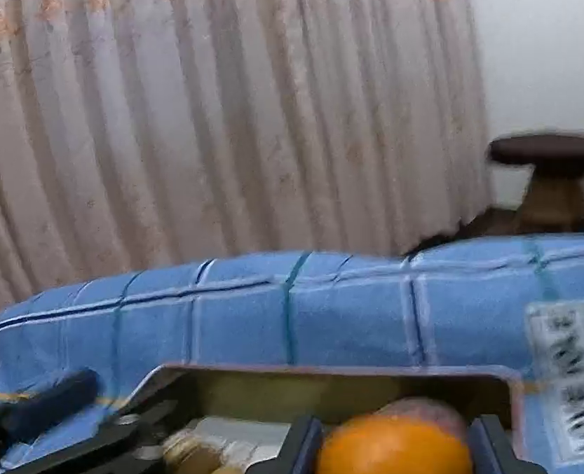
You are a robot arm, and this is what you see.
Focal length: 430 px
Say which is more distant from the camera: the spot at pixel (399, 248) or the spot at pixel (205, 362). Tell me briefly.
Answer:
The spot at pixel (399, 248) is the farther one.
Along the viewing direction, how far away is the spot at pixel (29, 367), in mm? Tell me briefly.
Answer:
Depth: 358 mm.
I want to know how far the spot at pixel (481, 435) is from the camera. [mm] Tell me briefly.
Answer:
It's 90 mm away.
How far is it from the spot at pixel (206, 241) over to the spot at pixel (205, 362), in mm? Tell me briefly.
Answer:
I get 1026 mm.
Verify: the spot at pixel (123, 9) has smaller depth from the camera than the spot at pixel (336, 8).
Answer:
yep
